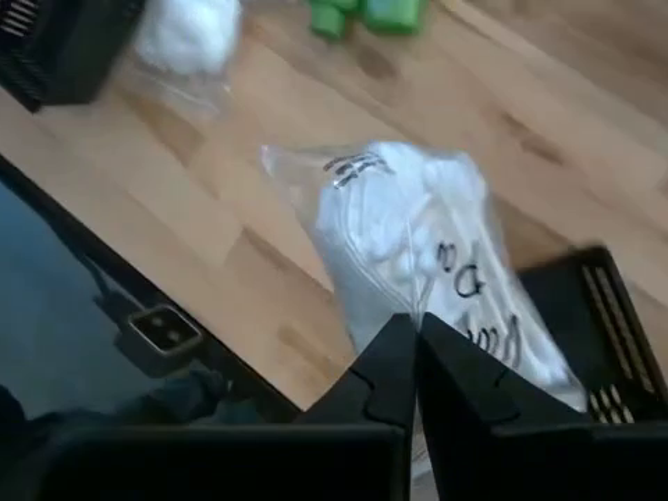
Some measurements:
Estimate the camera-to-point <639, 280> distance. 27.3 centimetres.
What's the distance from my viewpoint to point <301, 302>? 35.8 centimetres.
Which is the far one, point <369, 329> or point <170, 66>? Point <170, 66>.
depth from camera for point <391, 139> 32.1 centimetres.
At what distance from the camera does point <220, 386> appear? 38.8 centimetres.
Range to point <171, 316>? 37.6 centimetres.
